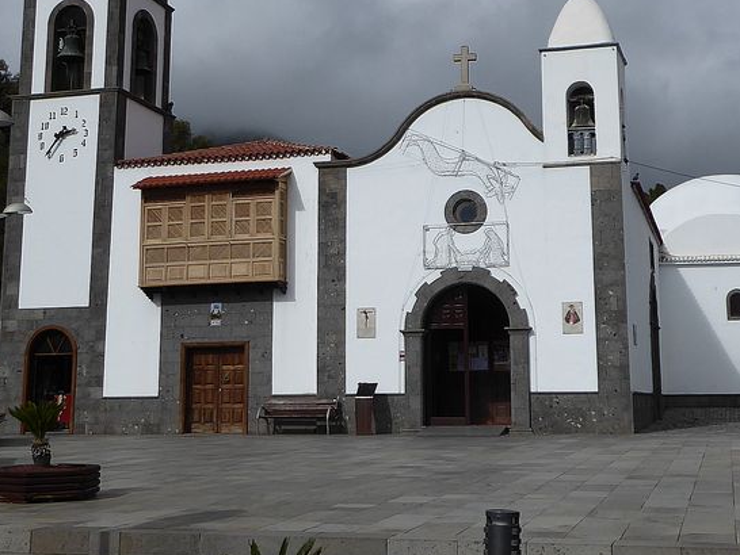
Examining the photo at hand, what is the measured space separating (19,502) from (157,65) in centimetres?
1761

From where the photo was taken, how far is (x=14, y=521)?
921 cm

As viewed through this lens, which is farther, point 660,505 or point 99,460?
point 99,460

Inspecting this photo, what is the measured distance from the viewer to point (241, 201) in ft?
74.9

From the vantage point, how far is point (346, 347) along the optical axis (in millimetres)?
22332

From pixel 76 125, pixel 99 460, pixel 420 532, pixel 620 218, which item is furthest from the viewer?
pixel 76 125

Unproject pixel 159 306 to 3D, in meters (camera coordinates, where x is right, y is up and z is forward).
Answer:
(-4.50, -0.60, 23.54)

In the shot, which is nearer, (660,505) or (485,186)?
(660,505)

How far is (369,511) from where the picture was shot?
9.59 meters

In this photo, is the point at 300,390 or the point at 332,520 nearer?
the point at 332,520

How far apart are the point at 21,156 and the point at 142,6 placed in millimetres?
4564

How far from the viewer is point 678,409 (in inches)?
1143

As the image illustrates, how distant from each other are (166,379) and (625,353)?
9590mm

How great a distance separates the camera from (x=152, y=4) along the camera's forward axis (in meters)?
26.1

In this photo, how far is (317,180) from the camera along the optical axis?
75.2ft

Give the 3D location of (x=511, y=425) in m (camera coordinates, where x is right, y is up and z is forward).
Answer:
(2.72, -2.83, 21.05)

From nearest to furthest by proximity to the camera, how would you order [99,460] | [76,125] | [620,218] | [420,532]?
[420,532]
[99,460]
[620,218]
[76,125]

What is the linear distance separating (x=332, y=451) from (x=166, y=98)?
12.8 metres

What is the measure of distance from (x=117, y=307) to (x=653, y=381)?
41.2 feet

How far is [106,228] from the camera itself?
24.1 meters

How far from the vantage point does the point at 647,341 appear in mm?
24624

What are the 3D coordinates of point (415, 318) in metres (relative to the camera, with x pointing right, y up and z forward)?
(0.92, -0.82, 21.98)

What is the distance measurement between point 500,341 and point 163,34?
37.1ft
